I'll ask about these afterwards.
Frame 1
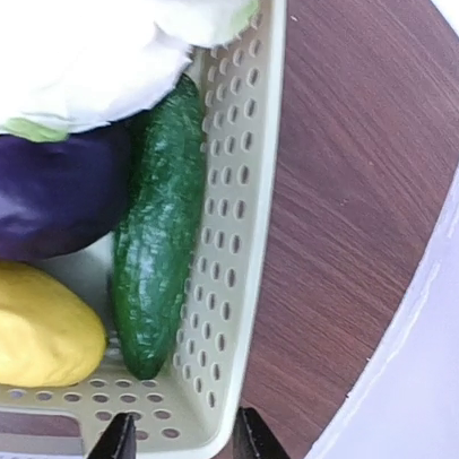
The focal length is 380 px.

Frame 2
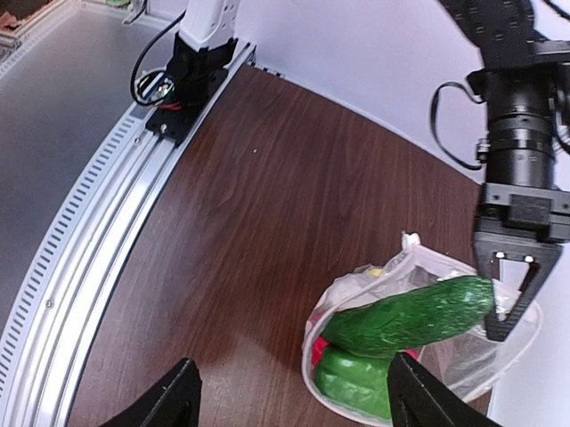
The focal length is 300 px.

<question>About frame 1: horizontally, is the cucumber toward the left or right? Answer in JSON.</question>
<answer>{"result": "left"}</answer>
